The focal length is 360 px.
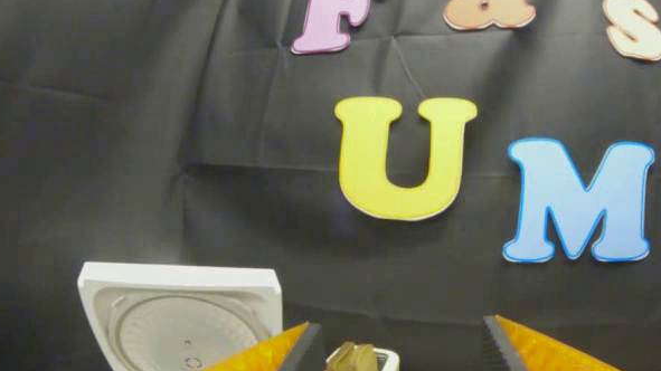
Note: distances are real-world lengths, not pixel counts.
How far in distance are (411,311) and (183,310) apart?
56.6 cm

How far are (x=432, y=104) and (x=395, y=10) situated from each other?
0.371m

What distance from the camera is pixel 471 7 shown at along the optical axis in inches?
31.89

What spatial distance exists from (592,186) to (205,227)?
3.475ft

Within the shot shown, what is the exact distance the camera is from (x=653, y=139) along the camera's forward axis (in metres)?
0.555

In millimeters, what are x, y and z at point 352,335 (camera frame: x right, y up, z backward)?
(43, -442, -850)

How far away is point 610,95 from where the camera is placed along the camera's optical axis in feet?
2.019

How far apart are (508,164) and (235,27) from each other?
1012 mm

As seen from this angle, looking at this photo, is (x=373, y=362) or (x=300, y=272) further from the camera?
(x=300, y=272)

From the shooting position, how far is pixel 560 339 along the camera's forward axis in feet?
2.026

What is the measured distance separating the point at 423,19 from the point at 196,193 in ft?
2.955

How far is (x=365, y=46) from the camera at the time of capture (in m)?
0.929

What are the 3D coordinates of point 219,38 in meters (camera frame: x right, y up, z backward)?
(-0.415, 0.577, -1.131)

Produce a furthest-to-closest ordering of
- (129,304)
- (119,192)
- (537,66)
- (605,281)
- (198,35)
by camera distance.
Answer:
(198,35)
(119,192)
(537,66)
(605,281)
(129,304)

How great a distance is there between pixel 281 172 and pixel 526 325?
761 millimetres

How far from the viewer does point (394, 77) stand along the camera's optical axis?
2.890ft

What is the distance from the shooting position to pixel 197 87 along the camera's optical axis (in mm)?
1125

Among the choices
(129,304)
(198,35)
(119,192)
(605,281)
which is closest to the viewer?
(129,304)

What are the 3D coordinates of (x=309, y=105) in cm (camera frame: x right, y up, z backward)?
(-6.3, 24.9, -96.5)

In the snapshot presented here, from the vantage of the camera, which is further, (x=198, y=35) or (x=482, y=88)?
(x=198, y=35)

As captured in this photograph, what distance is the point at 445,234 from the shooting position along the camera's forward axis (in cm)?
77.5

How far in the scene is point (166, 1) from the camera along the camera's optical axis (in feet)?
3.171
